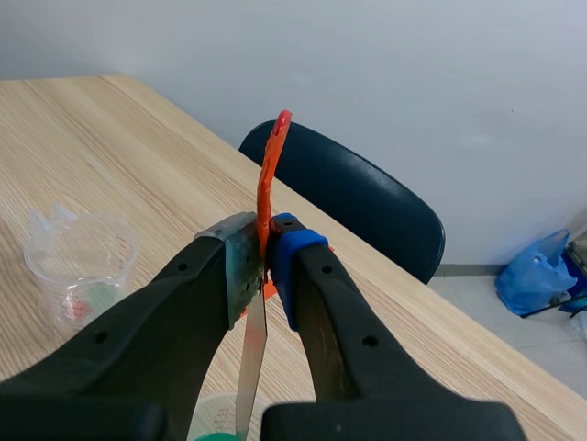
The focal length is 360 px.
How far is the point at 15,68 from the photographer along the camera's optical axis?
769 millimetres

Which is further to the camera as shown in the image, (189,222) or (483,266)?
(483,266)

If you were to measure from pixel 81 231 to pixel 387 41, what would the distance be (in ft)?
2.822

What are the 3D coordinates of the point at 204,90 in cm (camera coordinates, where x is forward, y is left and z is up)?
(90.2, 24.0, 32.1)

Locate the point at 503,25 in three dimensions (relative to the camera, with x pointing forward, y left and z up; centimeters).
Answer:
(95.8, -55.2, 52.1)

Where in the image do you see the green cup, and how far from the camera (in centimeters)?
(215,422), 32.6 centimeters

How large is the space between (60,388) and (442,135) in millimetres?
1266

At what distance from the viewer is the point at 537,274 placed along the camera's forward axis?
162.5 centimetres

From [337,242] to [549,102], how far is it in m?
1.060

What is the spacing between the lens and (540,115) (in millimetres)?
1205

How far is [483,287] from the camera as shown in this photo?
1.853 meters

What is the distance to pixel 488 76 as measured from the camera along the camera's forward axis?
1059 mm

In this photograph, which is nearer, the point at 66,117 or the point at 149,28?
the point at 66,117

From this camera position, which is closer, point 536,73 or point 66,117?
point 66,117

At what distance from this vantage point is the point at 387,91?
3.347 feet

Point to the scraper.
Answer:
[249,353]

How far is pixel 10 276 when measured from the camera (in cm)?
38.0

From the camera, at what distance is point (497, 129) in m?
1.206

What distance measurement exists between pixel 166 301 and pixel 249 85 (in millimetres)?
926
